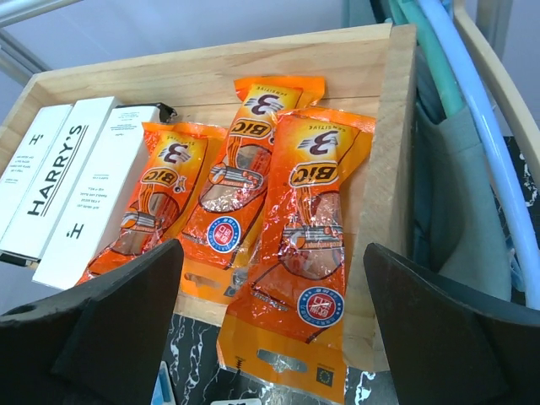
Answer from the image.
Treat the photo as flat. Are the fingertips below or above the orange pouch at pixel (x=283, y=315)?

above

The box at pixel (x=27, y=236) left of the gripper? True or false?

true

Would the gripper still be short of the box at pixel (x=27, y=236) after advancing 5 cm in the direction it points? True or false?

true

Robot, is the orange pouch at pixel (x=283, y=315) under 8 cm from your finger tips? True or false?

true

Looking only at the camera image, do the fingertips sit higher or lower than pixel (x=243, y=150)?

lower

